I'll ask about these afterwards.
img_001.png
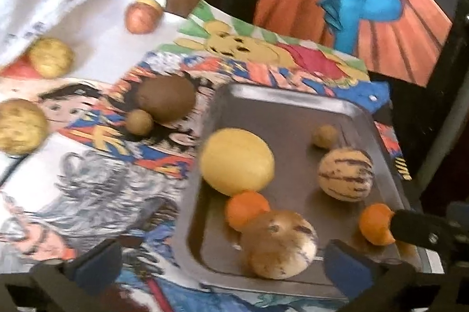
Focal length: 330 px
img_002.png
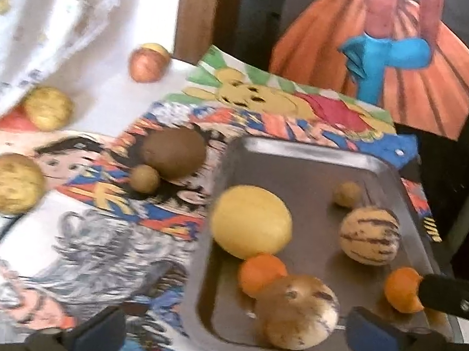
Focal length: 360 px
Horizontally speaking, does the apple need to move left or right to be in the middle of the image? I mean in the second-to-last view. right
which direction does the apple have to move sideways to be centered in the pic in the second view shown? right
